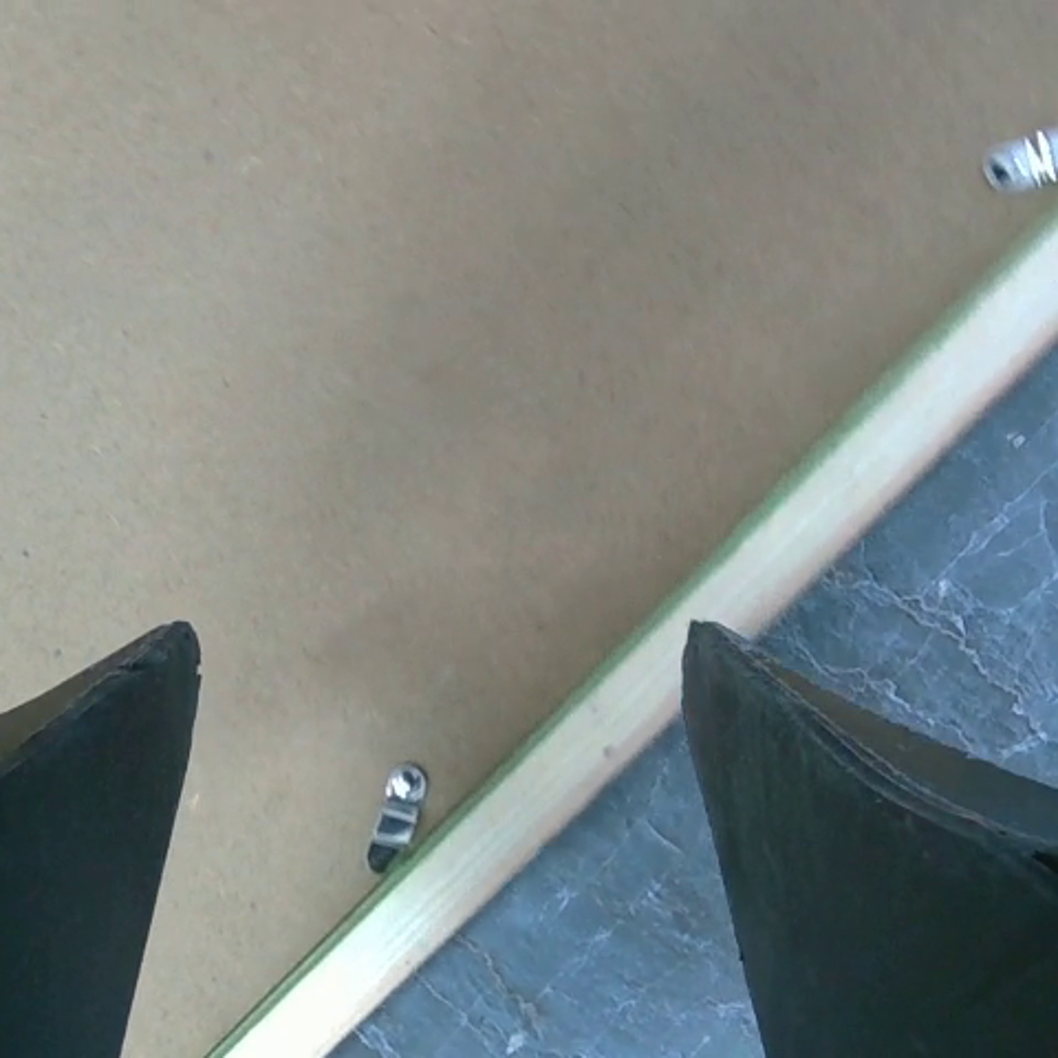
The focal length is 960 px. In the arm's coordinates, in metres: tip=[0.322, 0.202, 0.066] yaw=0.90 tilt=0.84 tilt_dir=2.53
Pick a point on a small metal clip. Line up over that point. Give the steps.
Small metal clip: pixel (406, 783)
Going straight down, the gripper lands at: (454, 604)
Gap right in the image ≈ -0.010 m
Gap up in the image ≈ -0.037 m
Image right, in the arm's axes = (cos(yaw), sin(yaw)) = (cos(0.90), sin(0.90)) = (0.622, 0.783)
Image up, in the arm's axes = (-sin(yaw), cos(yaw)) = (-0.783, 0.622)
Move = gap right * image right + gap up * image up = -0.010 * (0.622, 0.783) + (-0.037) * (-0.783, 0.622) = (0.023, -0.031) m
Target = tip + move = (0.322, 0.202) + (0.023, -0.031) = (0.345, 0.171) m
Length of the move = sqrt(0.023^2 + (-0.031)^2) = 0.039 m
Lined up before moving (within 0.02 m)? 0.039 >= 0.02, so no
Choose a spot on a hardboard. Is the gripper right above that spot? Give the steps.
Hardboard: pixel (309, 325)
Going straight down, the gripper lands at: (454, 604)
Gap right in the image ≈ -0.029 m
Gap up in the image ≈ 0.057 m
Image right, in the arm's axes = (cos(yaw), sin(yaw)) = (cos(0.90), sin(0.90)) = (0.622, 0.783)
Image up, in the arm's axes = (-sin(yaw), cos(yaw)) = (-0.783, 0.622)
Move = gap right * image right + gap up * image up = -0.029 * (0.622, 0.783) + 0.057 * (-0.783, 0.622) = (-0.063, 0.013) m
Target = tip + move = (0.322, 0.202) + (-0.063, 0.013) = (0.259, 0.215) m
Length of the move = sqrt((-0.063)^2 + 0.013^2) = 0.064 m
Lined up (within 0.02 m)? 0.064 >= 0.02, so no
